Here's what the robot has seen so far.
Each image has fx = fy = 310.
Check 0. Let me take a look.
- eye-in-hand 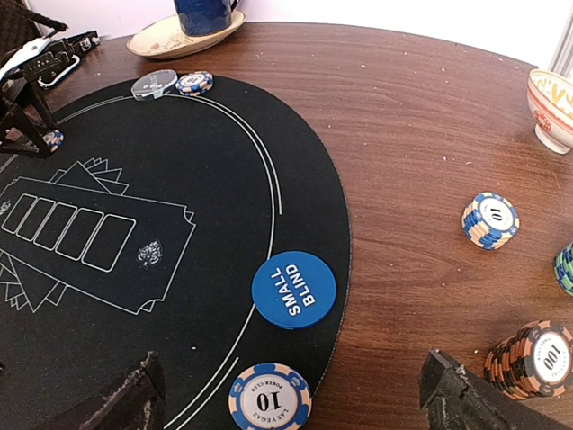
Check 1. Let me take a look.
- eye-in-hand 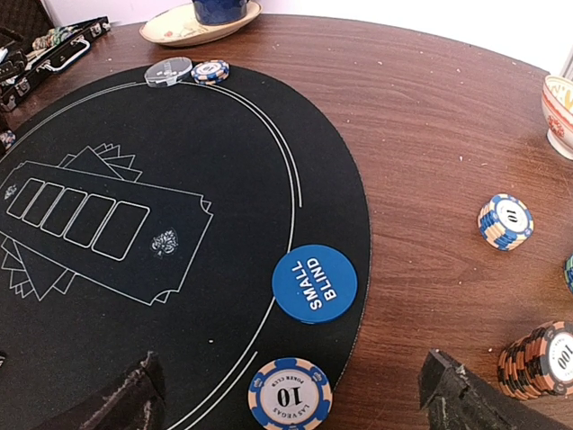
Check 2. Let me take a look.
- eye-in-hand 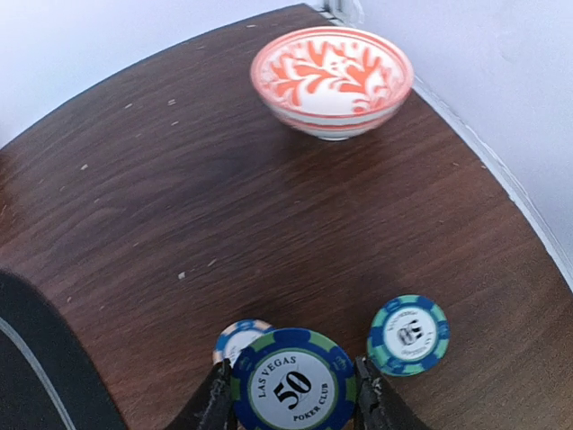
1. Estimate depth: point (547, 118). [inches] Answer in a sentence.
By my estimate, point (547, 118) is 7.4 inches from the camera.
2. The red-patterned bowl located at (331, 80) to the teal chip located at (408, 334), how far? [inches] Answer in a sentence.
Measured in 3D, the distance from the red-patterned bowl located at (331, 80) to the teal chip located at (408, 334) is 8.2 inches.
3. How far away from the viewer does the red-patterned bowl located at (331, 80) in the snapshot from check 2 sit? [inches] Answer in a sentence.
Seen from the camera, the red-patterned bowl located at (331, 80) in the snapshot from check 2 lies at a depth of 9.6 inches.
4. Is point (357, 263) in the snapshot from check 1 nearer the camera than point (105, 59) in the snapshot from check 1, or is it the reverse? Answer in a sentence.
From the camera's viewpoint, the closer of point (357, 263) in the snapshot from check 1 and point (105, 59) in the snapshot from check 1 is point (357, 263) in the snapshot from check 1.
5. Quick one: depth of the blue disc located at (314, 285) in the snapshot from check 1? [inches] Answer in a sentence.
The distance between the lens and the blue disc located at (314, 285) in the snapshot from check 1 is 6.7 inches.
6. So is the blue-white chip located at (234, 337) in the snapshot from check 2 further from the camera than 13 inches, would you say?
No
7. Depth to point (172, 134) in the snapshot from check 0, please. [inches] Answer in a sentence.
Point (172, 134) in the snapshot from check 0 is at a depth of 10.7 inches.
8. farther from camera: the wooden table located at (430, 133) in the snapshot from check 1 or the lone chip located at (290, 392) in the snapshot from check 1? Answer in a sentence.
Measured from the camera, the farther of the wooden table located at (430, 133) in the snapshot from check 1 and the lone chip located at (290, 392) in the snapshot from check 1 is the wooden table.
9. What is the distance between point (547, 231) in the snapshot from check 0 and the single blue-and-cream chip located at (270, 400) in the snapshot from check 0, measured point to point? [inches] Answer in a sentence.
Taking depth into account, point (547, 231) in the snapshot from check 0 and the single blue-and-cream chip located at (270, 400) in the snapshot from check 0 are 9.5 inches apart.
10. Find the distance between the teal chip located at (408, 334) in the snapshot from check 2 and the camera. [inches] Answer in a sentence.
The teal chip located at (408, 334) in the snapshot from check 2 is at a depth of 5.3 inches.
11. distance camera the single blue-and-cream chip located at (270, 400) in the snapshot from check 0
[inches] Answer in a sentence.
Seen from the camera, the single blue-and-cream chip located at (270, 400) in the snapshot from check 0 lies at a depth of 5.1 inches.
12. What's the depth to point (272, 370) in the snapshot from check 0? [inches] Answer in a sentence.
By my estimate, point (272, 370) in the snapshot from check 0 is 5.5 inches from the camera.
